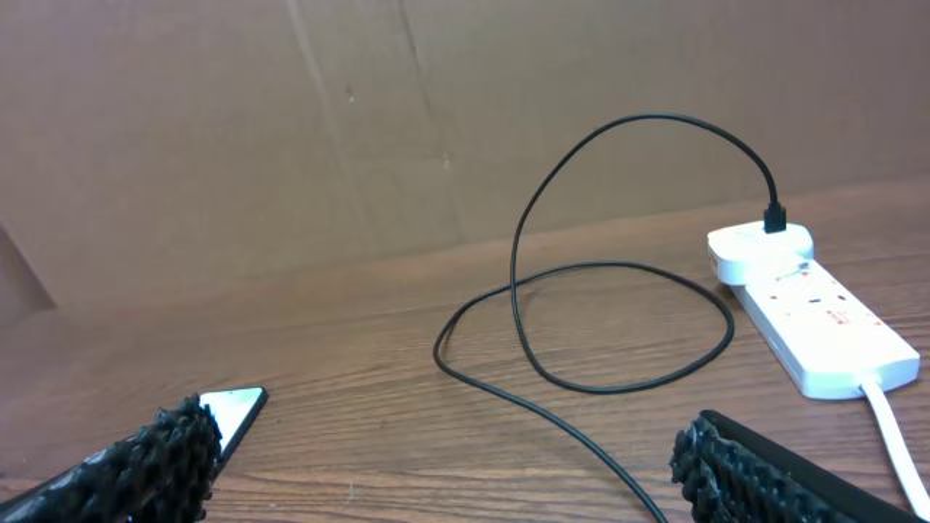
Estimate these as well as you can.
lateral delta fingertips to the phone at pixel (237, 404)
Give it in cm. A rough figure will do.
21 cm left
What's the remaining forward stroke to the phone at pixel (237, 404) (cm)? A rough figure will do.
about 27 cm
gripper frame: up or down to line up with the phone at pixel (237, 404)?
down
